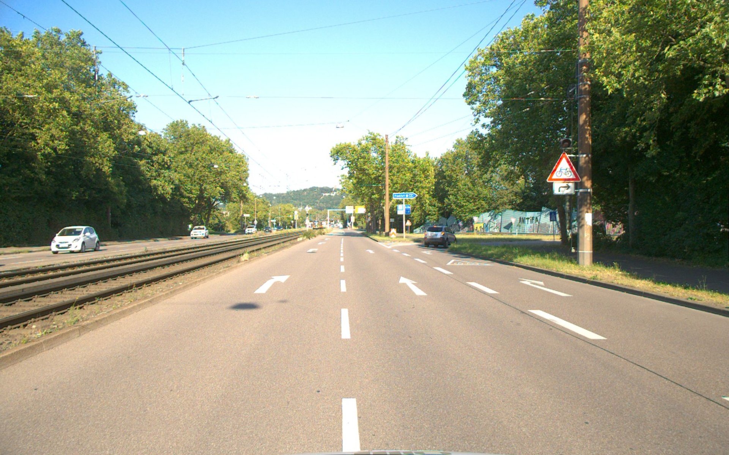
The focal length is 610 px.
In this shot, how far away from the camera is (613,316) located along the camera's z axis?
10750 mm

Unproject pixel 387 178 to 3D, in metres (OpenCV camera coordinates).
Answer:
(2.06, -5.13, 72.29)

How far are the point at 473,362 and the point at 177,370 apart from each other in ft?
10.7

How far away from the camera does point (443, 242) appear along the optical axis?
4886 cm

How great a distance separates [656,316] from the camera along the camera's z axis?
10777 millimetres

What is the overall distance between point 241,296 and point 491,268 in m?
12.3

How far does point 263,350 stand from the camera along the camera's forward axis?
24.7 ft

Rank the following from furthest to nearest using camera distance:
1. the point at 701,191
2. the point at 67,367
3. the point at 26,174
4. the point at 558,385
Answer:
the point at 26,174, the point at 701,191, the point at 67,367, the point at 558,385

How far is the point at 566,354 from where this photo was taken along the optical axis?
7.50m

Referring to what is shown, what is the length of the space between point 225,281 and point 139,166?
6409cm

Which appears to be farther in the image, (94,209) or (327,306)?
(94,209)

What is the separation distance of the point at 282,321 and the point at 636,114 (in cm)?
2117

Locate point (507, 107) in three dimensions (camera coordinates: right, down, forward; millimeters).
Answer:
(8988, -7328, 40369)

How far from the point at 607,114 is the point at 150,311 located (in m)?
23.5

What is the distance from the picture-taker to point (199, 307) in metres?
11.3

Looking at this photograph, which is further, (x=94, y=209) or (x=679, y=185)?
(x=94, y=209)

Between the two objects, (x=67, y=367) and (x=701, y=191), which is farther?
(x=701, y=191)

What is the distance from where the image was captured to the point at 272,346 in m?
7.78

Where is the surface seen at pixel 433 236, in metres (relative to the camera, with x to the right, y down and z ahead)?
(4.99, 0.91, 48.55)

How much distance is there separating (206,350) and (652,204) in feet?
82.1

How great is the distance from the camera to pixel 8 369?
6.38m

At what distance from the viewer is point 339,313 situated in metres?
10.8

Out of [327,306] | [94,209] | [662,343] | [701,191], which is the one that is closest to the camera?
[662,343]
